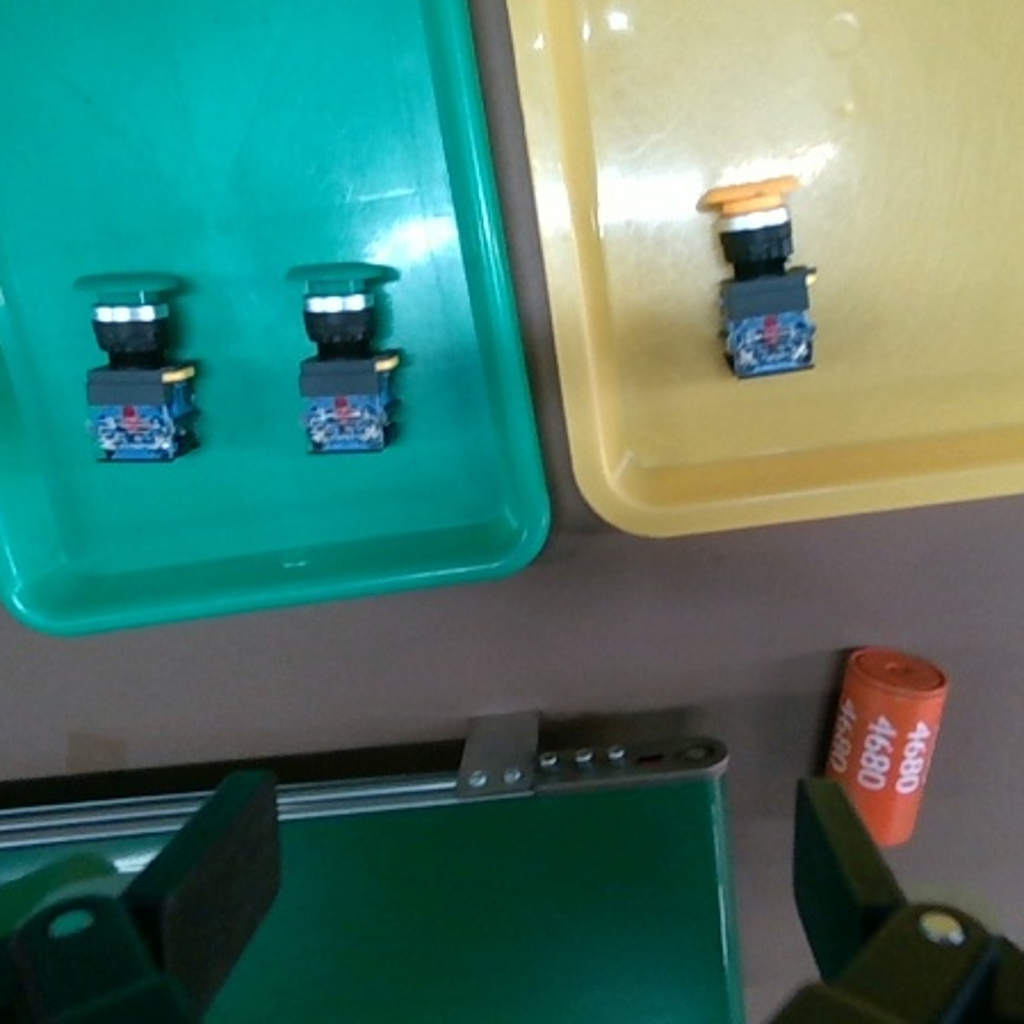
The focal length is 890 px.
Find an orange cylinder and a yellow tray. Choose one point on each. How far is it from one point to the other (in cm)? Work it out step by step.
Orange cylinder: at (895, 692), depth ~ 39.4 cm
Yellow tray: at (979, 99), depth ~ 36.6 cm
Difference in the image plane ~ 25.6 cm
Depth difference = 39.4 - 36.6 = 2.8 cm
Distance = sqrt(difference in the image plane**2 + depth difference**2) = sqrt(25.6**2 + 2.8**2) = 25.8 cm
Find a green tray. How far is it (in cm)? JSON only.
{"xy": [224, 110], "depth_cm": 37.0}
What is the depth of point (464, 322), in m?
0.390
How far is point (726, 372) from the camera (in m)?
0.396
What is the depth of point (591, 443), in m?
0.377
